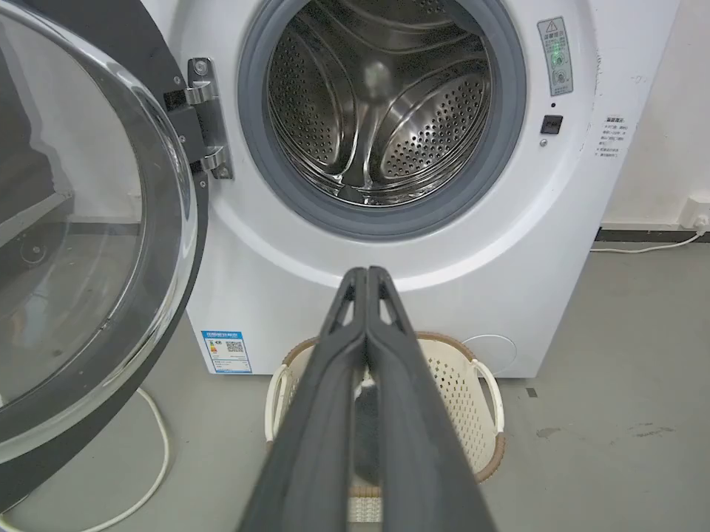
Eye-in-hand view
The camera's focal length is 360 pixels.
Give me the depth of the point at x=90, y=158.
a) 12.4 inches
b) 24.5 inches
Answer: a
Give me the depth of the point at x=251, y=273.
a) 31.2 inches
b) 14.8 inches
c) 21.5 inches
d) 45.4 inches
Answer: c
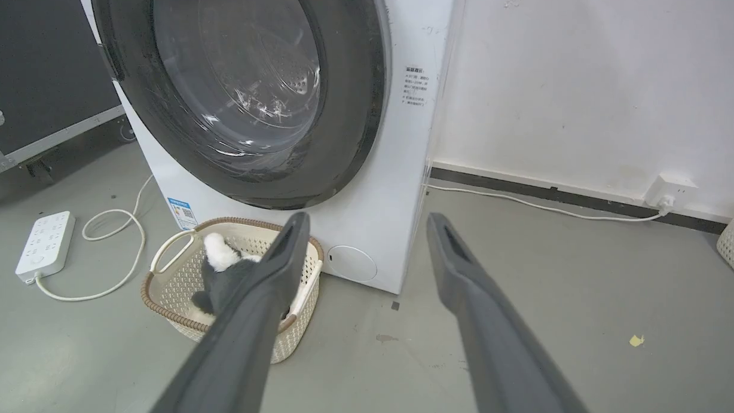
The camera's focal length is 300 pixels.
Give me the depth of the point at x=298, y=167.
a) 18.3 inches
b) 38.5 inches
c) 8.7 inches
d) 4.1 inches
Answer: a
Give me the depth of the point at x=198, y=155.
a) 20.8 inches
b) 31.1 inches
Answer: a
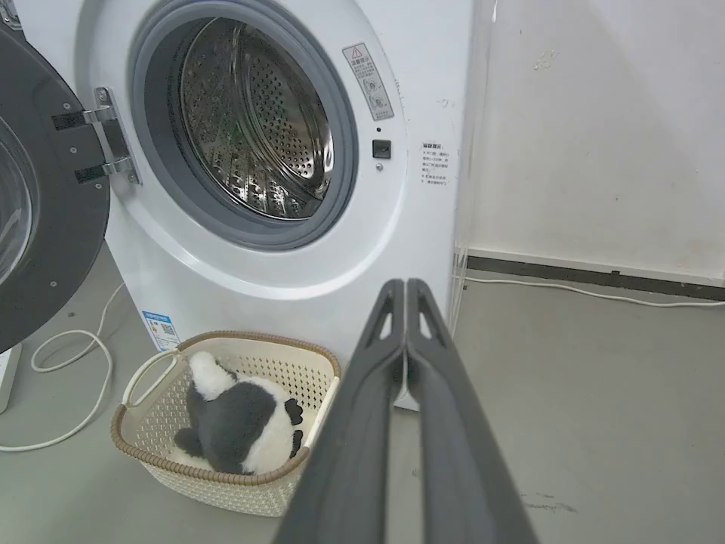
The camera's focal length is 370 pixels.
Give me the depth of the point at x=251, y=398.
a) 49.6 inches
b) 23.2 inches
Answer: b
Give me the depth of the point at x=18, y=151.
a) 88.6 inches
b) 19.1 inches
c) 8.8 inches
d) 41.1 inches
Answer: b
